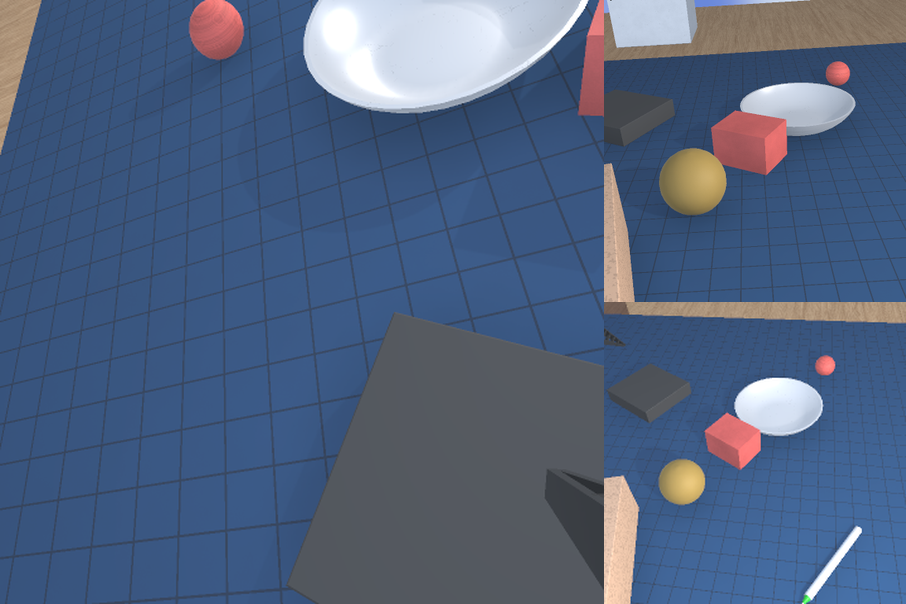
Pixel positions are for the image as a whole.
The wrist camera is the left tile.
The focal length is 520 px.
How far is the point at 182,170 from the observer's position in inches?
14.15

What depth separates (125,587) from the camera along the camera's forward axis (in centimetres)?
24.4

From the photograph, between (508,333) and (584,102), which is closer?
(508,333)

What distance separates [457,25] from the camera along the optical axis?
0.318 meters

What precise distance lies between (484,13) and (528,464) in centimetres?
26.7

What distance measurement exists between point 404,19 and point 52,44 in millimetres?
371

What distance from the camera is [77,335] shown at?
328 millimetres

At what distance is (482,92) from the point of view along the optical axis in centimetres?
25.8

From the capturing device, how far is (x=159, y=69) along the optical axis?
425 millimetres

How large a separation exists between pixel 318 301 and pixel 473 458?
11.5 centimetres

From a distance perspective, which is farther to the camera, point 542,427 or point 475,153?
point 475,153

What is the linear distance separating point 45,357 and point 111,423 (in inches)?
3.04

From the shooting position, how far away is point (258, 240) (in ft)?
1.007

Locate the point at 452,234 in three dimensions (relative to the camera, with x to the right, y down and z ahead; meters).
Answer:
(0.075, -0.034, 0.263)

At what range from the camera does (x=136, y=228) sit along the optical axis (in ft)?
1.152

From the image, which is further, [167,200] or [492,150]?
[167,200]

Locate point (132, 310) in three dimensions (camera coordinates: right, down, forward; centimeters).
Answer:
(-10.5, 0.5, 32.0)
